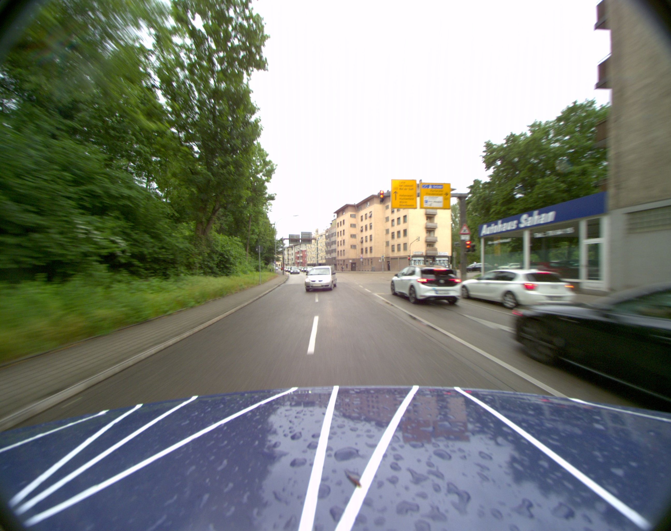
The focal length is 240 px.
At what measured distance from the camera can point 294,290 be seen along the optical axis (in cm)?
1613

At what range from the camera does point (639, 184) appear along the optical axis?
29.2 ft

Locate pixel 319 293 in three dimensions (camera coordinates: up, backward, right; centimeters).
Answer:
(-150, -1424, -106)

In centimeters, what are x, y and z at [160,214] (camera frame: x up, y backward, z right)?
(278, -1212, -907)

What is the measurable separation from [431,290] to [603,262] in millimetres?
8155

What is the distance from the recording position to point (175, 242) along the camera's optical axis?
1306cm

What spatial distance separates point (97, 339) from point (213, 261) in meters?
13.5

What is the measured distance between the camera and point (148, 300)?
26.0 feet

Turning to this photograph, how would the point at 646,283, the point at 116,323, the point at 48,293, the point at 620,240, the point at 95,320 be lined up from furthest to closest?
the point at 620,240
the point at 646,283
the point at 48,293
the point at 116,323
the point at 95,320

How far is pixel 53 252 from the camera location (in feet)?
21.7

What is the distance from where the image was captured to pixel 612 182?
31.9 ft

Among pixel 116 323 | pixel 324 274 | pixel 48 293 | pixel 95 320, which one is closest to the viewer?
pixel 95 320

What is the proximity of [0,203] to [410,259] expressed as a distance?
157 ft

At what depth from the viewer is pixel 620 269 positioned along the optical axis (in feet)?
31.2

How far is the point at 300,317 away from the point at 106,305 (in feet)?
17.0

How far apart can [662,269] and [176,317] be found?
16783mm

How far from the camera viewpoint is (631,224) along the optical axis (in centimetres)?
929

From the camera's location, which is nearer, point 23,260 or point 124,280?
point 23,260

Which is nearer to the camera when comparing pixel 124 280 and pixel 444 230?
pixel 124 280

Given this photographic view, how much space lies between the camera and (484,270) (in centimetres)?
1767

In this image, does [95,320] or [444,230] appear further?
[444,230]

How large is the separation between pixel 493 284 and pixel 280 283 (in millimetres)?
17094

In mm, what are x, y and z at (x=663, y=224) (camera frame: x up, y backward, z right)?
(1524, -8247, 11436)
